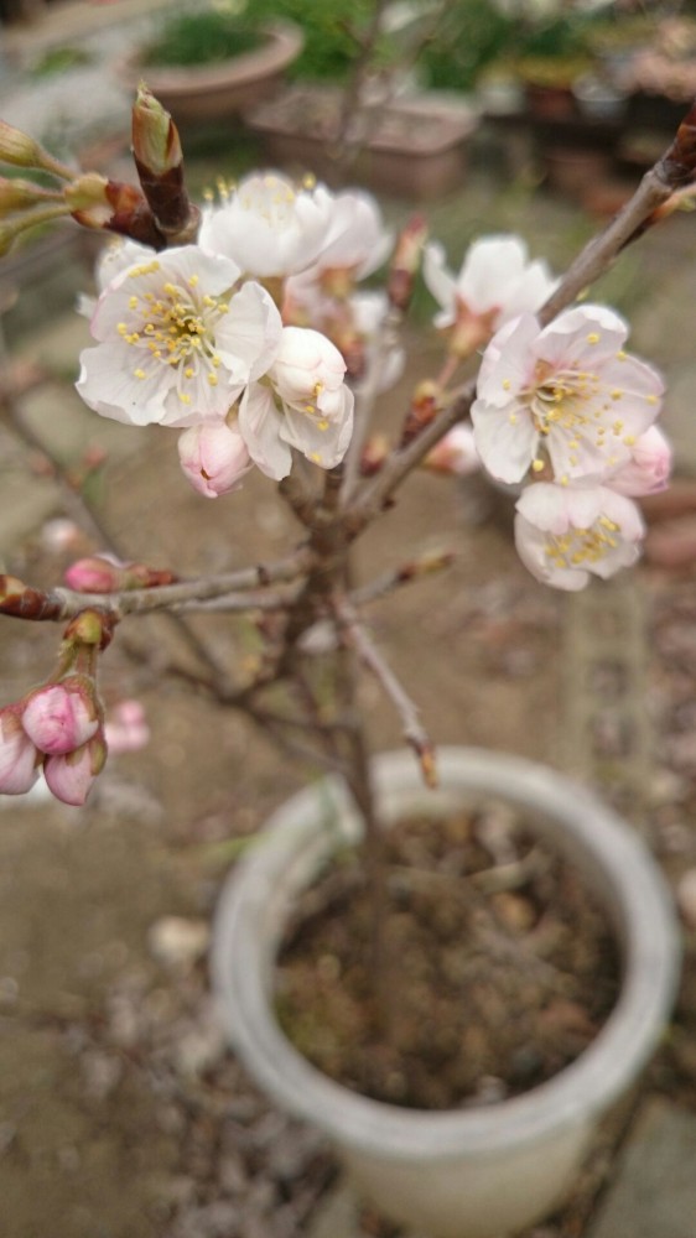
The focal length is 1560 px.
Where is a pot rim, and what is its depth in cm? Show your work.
Pixel: (479, 1123)
Edges: (219, 993), (676, 937)
Size in the image = sqrt((676 - 219)^2 + (993 - 937)^2) = 460 px
Physical size ≈ 17.5 cm
Depth = focal length * physical size / size in the image = 1560 * 17.5 / 460 = 59.3 cm
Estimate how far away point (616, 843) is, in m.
0.635
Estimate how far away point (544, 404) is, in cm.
39.4
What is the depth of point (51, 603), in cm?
37.7
